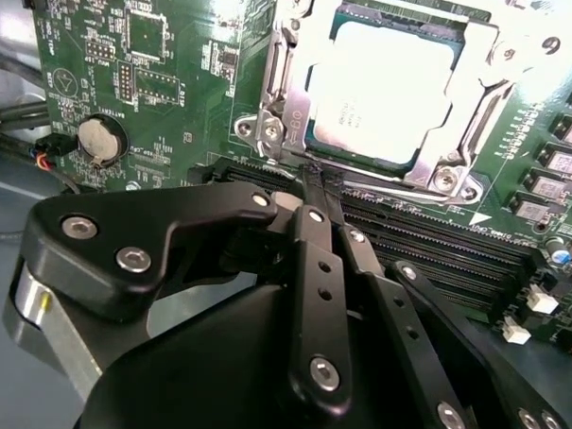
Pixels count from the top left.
Length of the straight line joining the point at (x=418, y=78) and the point at (x=277, y=246)?
1: 0.11 meters
2: 0.07 meters
Answer: 2
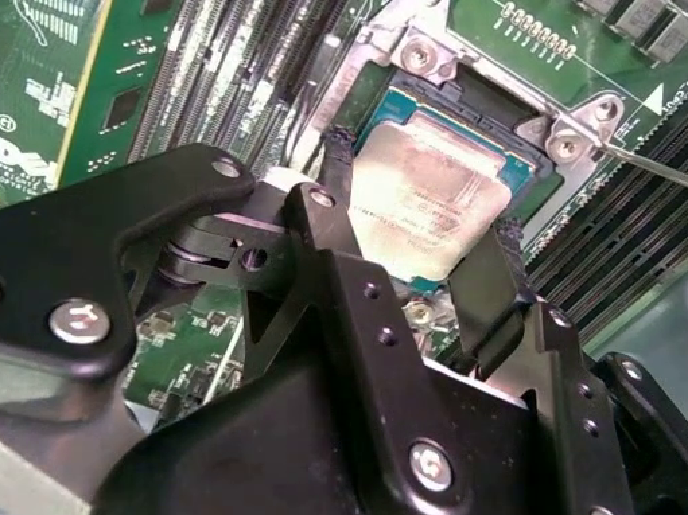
Length of the straight line joining the point at (x=273, y=43) and the point at (x=497, y=143)?
1: 0.04 meters
2: 0.06 meters
Answer: 2
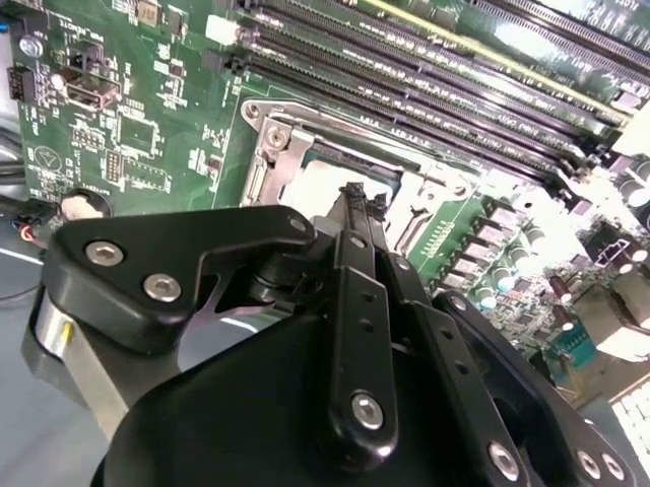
Length of the straight line joining the point at (x=84, y=32) and the point at (x=40, y=117)?
1: 0.09 meters
2: 0.03 meters
3: 0.05 meters
Answer: 3
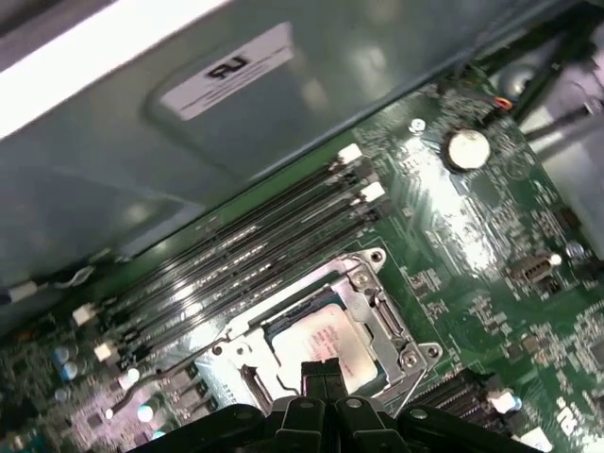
Length of the straight line joining the point at (x=486, y=115) and the point at (x=83, y=158)?
1: 0.27 meters
2: 0.18 meters
Answer: 2
